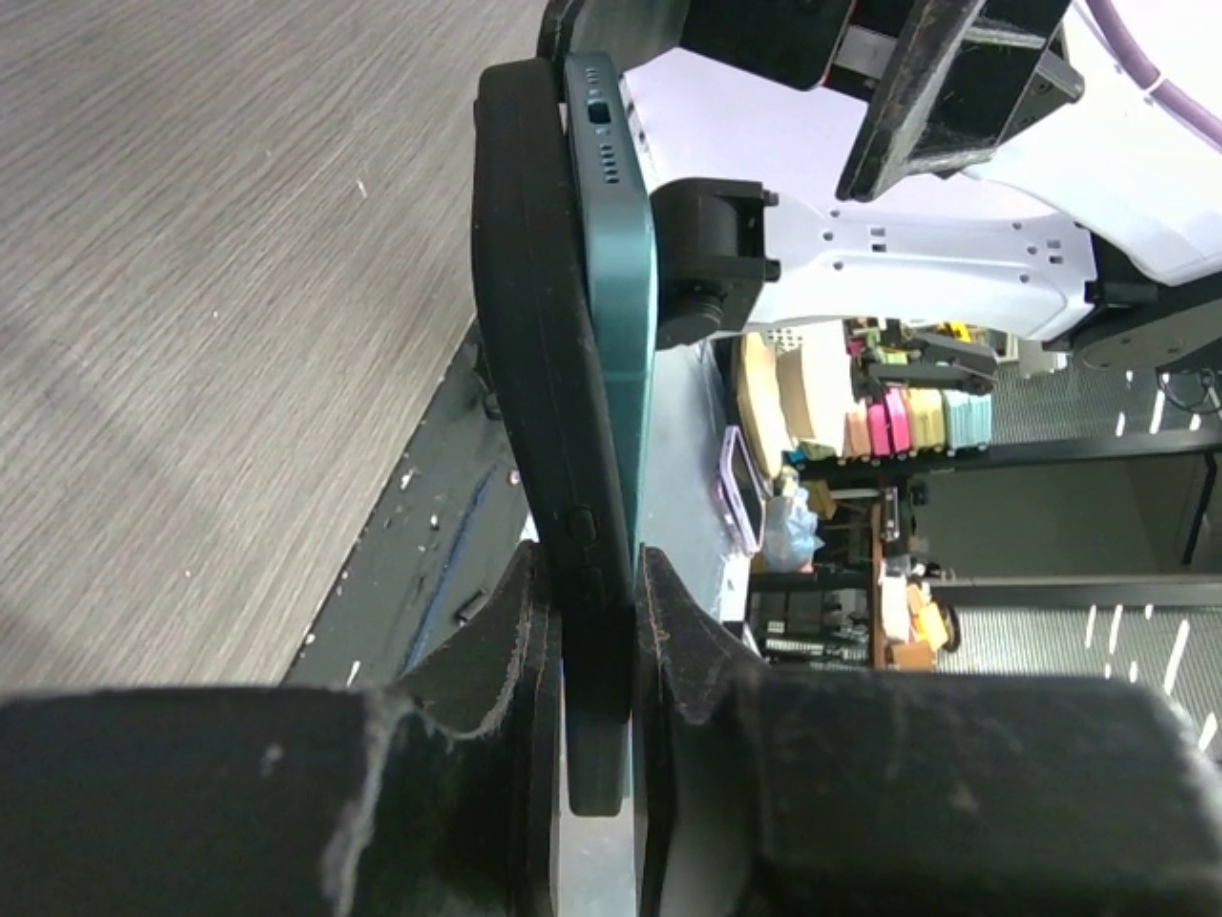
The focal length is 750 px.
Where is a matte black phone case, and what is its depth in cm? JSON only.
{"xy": [527, 258], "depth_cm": 7.8}
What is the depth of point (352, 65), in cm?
34.8
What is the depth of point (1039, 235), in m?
0.424
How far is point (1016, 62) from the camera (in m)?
0.157
